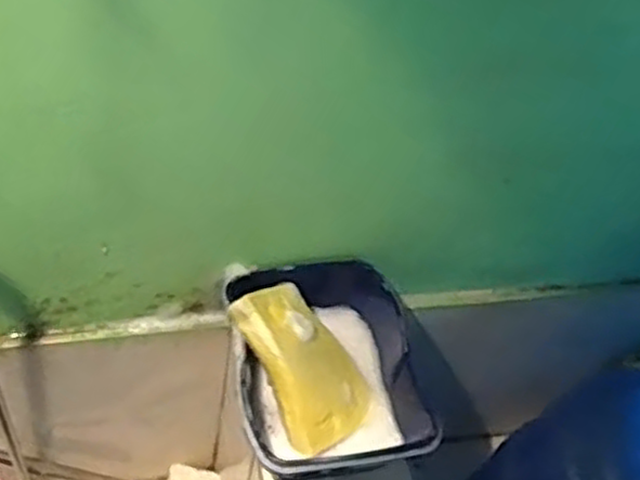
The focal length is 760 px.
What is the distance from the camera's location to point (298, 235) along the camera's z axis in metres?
0.765

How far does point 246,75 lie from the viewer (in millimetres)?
651

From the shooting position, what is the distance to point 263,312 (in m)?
0.681

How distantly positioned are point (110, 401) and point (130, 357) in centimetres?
6.7

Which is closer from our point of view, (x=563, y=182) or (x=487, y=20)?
(x=487, y=20)

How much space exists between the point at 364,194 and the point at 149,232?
21.4cm

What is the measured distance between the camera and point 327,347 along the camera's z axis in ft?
2.347

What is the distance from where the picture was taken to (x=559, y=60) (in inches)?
28.19

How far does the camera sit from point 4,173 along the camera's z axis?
59.8 cm

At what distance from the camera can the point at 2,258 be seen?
65.5 centimetres

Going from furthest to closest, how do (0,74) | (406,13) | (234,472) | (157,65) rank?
(234,472), (406,13), (157,65), (0,74)

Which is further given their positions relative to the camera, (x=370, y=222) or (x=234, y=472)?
(x=234, y=472)

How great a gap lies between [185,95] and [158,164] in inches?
2.72

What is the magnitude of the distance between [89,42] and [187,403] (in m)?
0.626

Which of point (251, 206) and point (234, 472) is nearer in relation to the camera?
point (251, 206)

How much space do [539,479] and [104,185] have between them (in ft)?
1.713

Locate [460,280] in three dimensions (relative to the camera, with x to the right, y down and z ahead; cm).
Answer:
(15.1, 4.3, 84.4)

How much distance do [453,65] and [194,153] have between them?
25.0 centimetres

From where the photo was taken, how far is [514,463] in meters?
0.852

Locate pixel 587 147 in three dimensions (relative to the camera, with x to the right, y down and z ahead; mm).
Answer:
(257, -90, 764)

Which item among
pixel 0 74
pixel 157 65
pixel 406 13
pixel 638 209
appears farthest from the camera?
pixel 638 209

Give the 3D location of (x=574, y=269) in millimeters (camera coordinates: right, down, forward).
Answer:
(274, 31, 861)

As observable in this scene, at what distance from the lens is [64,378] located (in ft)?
3.466
